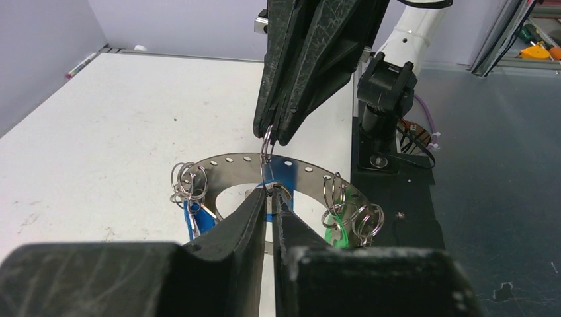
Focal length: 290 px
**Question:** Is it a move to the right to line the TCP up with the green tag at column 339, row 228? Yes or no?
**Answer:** Yes

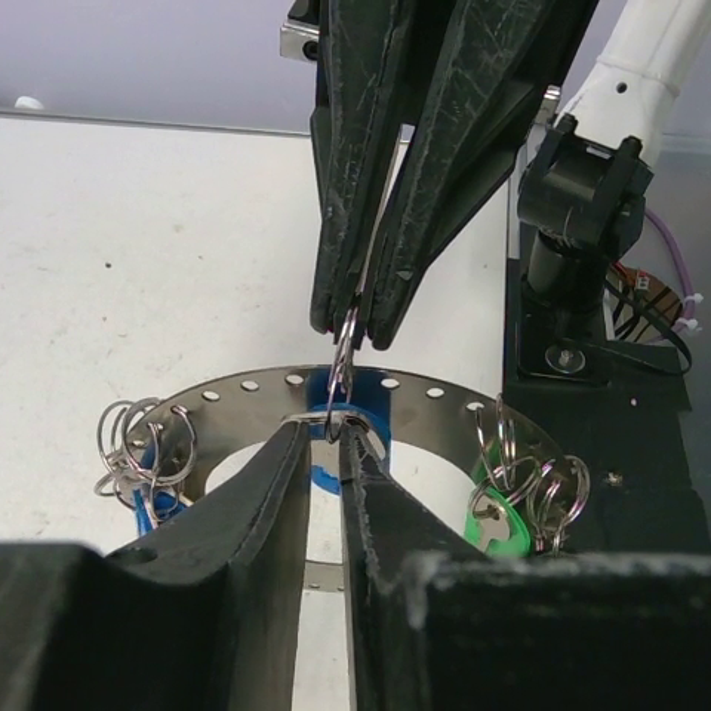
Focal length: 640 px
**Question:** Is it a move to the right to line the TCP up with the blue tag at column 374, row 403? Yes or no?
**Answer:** Yes

